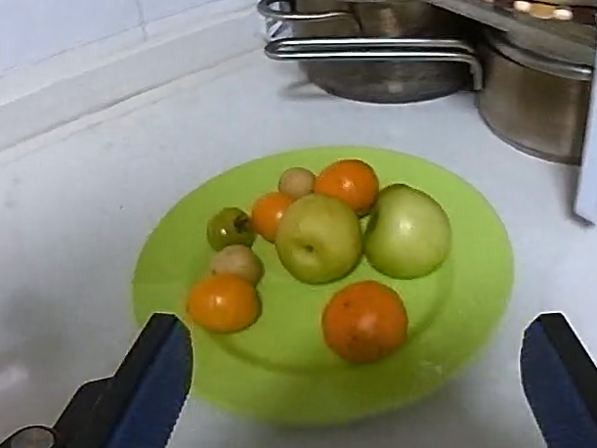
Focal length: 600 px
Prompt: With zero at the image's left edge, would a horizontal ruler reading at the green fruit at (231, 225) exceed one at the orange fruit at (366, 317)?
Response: No.

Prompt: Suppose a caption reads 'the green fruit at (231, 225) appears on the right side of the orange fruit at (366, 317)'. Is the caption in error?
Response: Yes.

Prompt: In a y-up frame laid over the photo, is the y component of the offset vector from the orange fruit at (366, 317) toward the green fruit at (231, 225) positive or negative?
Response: Positive.

